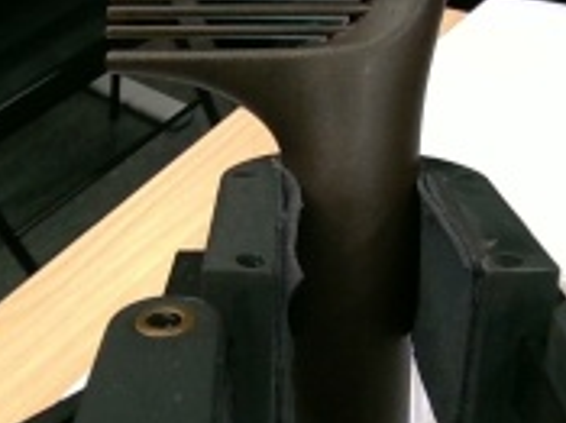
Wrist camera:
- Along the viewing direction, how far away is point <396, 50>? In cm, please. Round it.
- 9 cm from the camera.
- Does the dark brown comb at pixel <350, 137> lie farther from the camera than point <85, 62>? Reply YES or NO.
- NO
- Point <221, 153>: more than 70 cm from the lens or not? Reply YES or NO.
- NO
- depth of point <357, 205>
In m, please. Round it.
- Depth: 0.10 m.
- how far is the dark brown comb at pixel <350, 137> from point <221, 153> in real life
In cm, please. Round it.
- Approximately 36 cm.
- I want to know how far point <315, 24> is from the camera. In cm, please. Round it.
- The camera is 10 cm from point <315, 24>.
